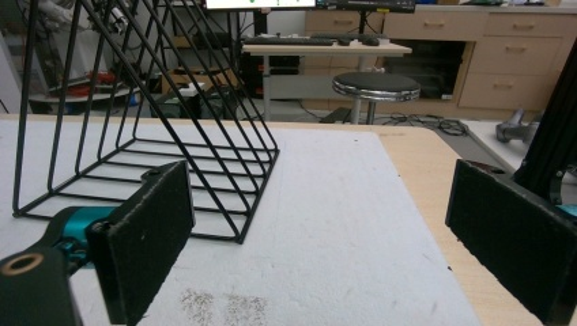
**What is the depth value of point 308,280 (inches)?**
Somewhere near 7.5 inches.

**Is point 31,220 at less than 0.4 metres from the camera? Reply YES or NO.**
YES

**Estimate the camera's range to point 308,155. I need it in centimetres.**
It's about 35.2 centimetres away.

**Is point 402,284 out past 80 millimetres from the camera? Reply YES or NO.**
YES

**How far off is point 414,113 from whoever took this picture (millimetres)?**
Maybe 2497 millimetres.

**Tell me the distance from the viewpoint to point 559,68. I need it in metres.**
2.209 metres from the camera.

